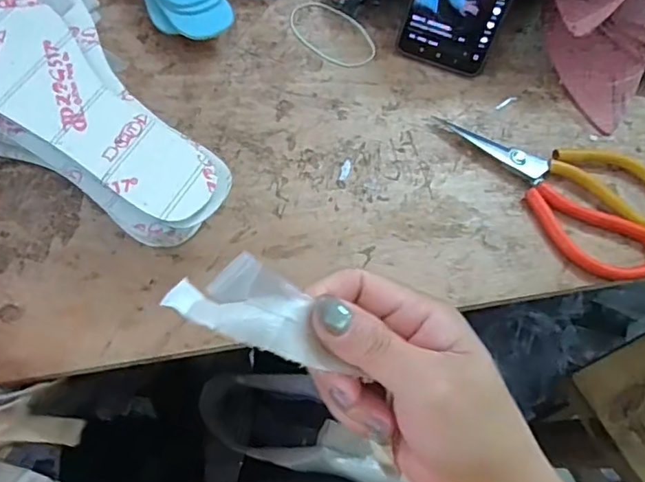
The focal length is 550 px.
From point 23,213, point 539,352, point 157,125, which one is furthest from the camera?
point 539,352

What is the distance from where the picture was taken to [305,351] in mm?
230

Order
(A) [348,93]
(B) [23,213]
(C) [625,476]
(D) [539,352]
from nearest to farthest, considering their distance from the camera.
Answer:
1. (B) [23,213]
2. (A) [348,93]
3. (C) [625,476]
4. (D) [539,352]

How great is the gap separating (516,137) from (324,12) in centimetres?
20.6

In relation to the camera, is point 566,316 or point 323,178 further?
point 566,316

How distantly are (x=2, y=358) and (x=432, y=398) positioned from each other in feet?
0.889

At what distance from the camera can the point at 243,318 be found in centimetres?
22.3

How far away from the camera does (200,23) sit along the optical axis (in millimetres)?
442

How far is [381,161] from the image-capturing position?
0.433m

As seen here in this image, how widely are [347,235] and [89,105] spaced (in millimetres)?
197

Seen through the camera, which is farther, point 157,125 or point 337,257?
point 337,257

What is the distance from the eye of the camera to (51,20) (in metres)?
0.355

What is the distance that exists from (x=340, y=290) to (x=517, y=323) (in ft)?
3.020

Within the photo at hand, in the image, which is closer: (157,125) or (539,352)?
(157,125)

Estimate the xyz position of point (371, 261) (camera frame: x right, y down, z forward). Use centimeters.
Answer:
(3.5, 1.4, 39.7)

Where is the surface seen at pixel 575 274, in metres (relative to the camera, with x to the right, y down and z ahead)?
(0.183, 0.024, 0.405)

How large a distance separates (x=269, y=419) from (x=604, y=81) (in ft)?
1.444

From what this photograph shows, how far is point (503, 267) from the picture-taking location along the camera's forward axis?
40.2 cm

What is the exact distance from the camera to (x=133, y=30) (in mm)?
465

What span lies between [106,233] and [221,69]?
17.1 cm

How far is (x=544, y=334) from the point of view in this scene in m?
1.081

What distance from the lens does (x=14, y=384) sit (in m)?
0.337

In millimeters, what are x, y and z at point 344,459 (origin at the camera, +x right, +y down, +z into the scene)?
(17, 176, 451)
